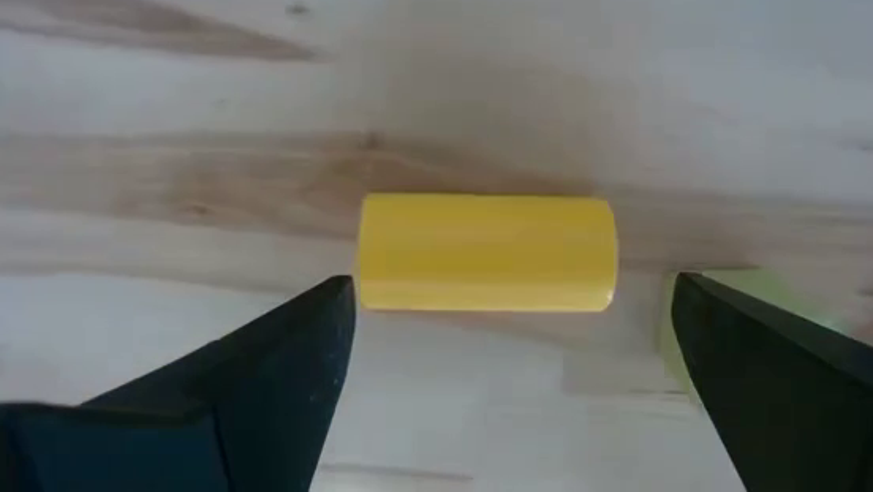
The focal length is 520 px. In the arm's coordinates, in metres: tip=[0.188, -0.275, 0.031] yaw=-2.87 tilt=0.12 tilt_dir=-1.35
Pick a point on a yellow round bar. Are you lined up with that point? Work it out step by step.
Yellow round bar: at (486, 253)
Where the gripper would land: (512, 283)
Error right in the picture ≈ -0.006 m
Error up in the picture ≈ 0.007 m
Picture right, in the arm's axes = (cos(yaw), sin(yaw)) = (cos(-2.87), sin(-2.87)) = (-0.963, -0.268)
Picture up, in the arm's axes = (-sin(yaw), cos(yaw)) = (0.268, -0.963)
Move = error right × picture right + error up × picture up = -0.006 × (-0.963, -0.268) + 0.007 × (0.268, -0.963) = (0.008, -0.005) m
Target = tip + move = (0.188, -0.275) + (0.008, -0.005) = (0.196, -0.280) m
Distance to move = √(0.008² + (-0.005)²) = 0.009 m
Lined up (within 0.02 m)? 0.009 < 0.02, so yes
